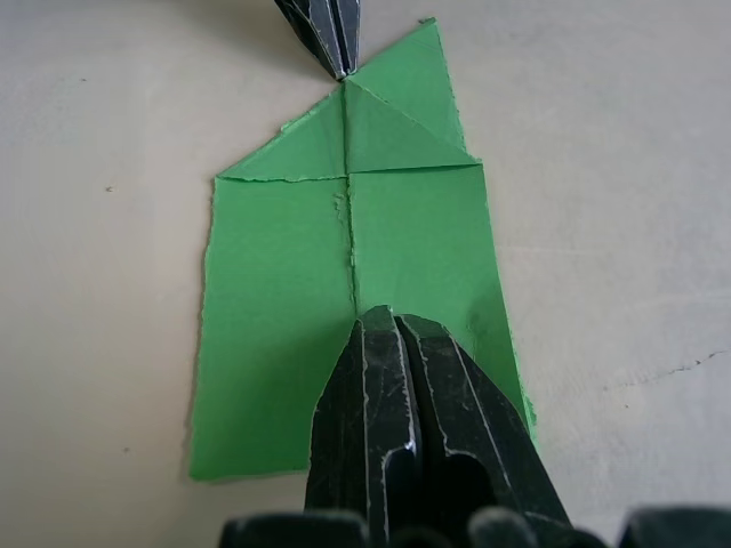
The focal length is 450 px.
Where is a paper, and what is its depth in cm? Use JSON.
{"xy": [354, 214], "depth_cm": 12.3}
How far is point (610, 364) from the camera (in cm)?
10.9
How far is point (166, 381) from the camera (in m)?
0.10
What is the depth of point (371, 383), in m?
0.07
